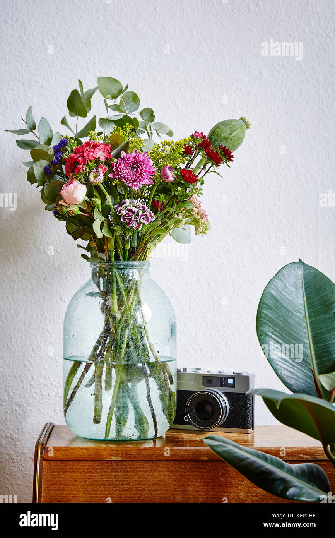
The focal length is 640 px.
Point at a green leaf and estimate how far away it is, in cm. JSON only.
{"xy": [272, 470], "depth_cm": 80.5}
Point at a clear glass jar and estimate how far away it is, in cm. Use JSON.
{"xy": [120, 355], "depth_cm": 92.9}
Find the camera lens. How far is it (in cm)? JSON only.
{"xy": [207, 409], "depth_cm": 100.0}
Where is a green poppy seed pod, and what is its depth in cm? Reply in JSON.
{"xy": [229, 133], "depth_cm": 96.6}
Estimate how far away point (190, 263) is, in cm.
120.3
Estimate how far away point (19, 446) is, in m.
1.145
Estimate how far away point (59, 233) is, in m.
1.177
